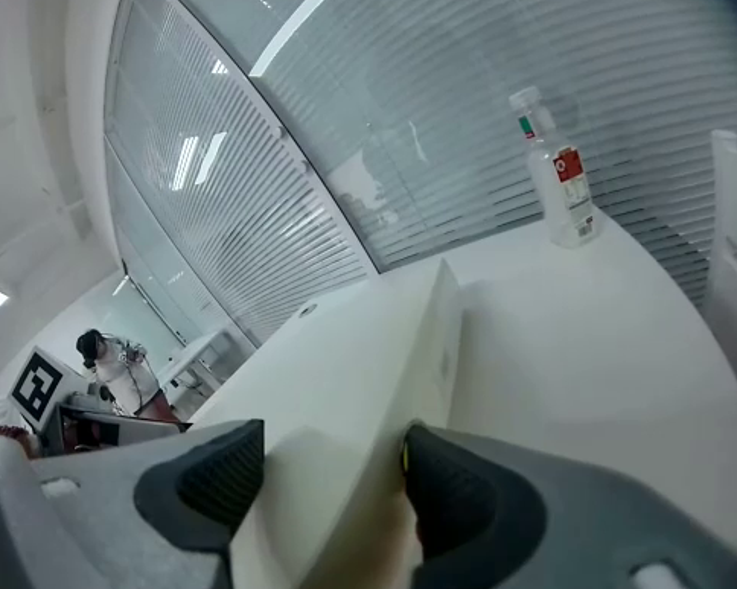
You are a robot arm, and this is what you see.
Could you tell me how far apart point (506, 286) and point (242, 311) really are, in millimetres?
It's about 1186 millimetres.

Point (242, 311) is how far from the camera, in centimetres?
It's 111.2 centimetres away.

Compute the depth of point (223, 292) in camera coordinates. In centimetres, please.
Maybe 110.4 centimetres.

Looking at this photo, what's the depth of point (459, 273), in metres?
Estimated at 0.405 metres.

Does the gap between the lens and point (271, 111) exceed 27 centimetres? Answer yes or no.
yes

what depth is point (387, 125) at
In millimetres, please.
Somewhere near 414 millimetres.

